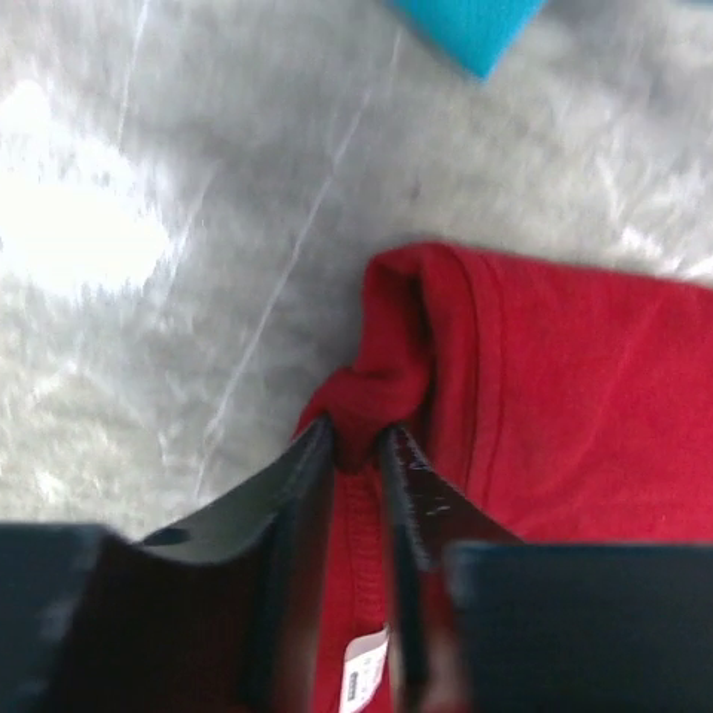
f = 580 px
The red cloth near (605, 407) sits 7 centimetres from the gripper's fingertips.
